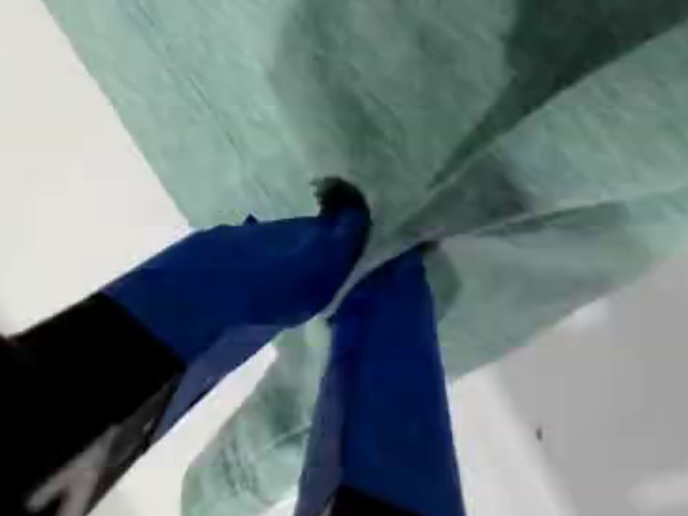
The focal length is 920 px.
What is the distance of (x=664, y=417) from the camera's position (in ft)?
0.587

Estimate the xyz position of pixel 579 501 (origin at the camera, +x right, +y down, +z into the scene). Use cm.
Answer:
(5.1, 5.3, 19.7)

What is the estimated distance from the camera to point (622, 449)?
187mm

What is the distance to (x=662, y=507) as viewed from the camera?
187 mm

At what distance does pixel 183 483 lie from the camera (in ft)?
0.873

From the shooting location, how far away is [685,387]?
0.174 metres

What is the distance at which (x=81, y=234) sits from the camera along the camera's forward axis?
245 mm

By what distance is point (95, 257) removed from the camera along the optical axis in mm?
246

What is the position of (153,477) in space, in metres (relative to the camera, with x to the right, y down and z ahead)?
(-0.057, 0.066, 0.276)

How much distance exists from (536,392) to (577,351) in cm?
1.4

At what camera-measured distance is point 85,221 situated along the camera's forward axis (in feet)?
0.793

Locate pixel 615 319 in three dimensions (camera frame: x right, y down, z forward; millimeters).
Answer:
(52, 12, 177)

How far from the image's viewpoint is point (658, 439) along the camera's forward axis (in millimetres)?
182
